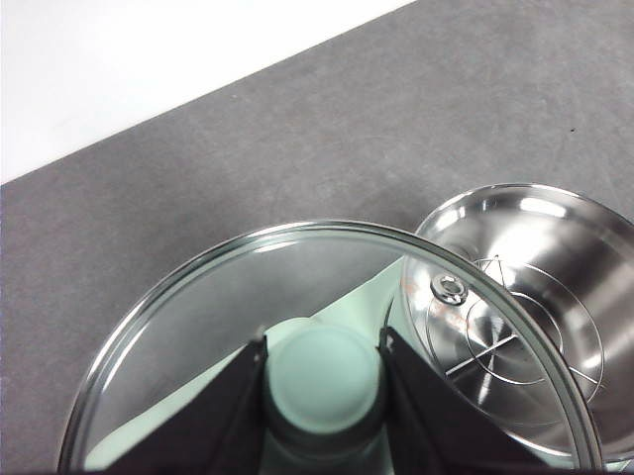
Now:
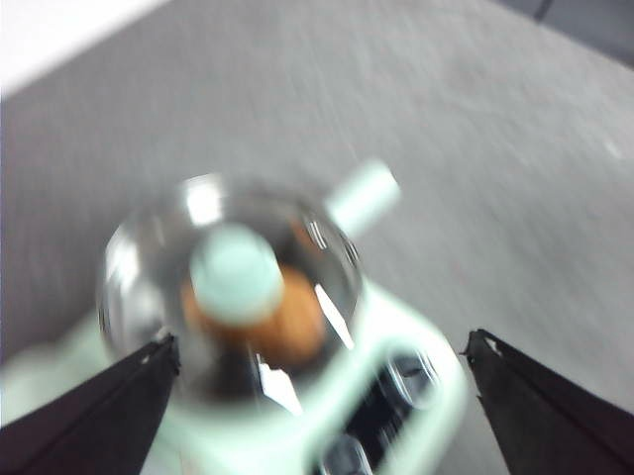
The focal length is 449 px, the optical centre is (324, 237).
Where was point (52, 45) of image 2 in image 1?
[317, 25]
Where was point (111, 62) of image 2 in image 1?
[364, 50]
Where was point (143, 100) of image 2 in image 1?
[389, 89]
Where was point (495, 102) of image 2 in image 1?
out of view
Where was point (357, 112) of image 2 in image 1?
[615, 137]
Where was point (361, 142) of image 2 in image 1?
[618, 169]
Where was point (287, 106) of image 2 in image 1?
[536, 117]
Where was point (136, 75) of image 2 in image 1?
[385, 65]
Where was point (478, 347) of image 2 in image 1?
on the gripper
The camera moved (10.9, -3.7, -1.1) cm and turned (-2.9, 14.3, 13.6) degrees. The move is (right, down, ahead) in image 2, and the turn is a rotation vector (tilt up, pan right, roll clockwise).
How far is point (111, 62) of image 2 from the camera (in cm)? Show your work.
Match in image 1: (364, 50)
Lens distortion: small
With the camera's turn undone = (364, 50) rotated by (2.9, -14.3, -13.6) degrees = (201, 28)
Parallax in x = 201 - 111 = 90 px
Pixels from centre = 201 - 324 = -123 px
Depth = (focal length * move right - pixels from centre * move ahead) / parallax = (449 * 10.9 - (-123) * (-1.1)) / 90 = (4894.1 - 135.3) / 90 = 4758.8 / 90 = 52.9 cm
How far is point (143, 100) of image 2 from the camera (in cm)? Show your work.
Match in image 1: (389, 89)
Lens distortion: small
With the camera's turn undone = (389, 89) rotated by (2.9, -14.3, -13.6) degrees = (237, 65)
Parallax in x = 237 - 143 = 94 px
Pixels from centre = 237 - 324 = -87 px
Depth = (focal length * move right - pixels from centre * move ahead) / parallax = (449 * 10.9 - (-87) * (-1.1)) / 94 = (4894.1 - 95.7) / 94 = 4798.4 / 94 = 51.0 cm
